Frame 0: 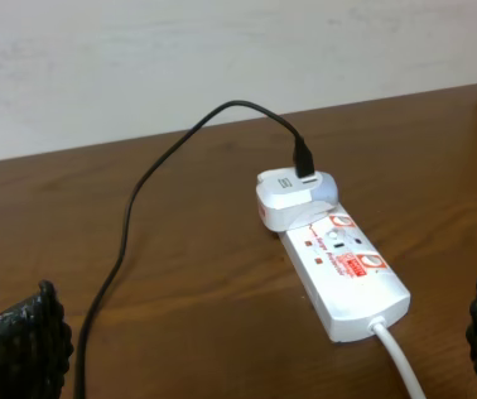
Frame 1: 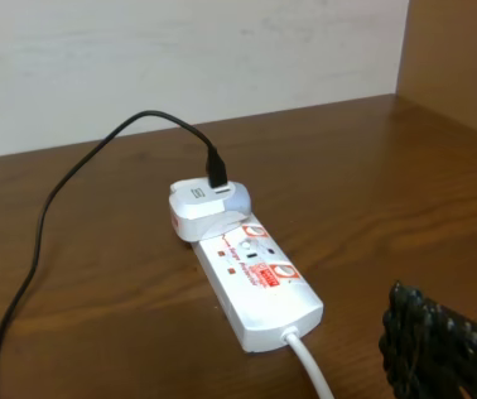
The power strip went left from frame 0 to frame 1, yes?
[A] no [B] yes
B
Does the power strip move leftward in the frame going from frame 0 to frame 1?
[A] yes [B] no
A
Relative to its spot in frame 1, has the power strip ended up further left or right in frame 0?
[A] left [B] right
B
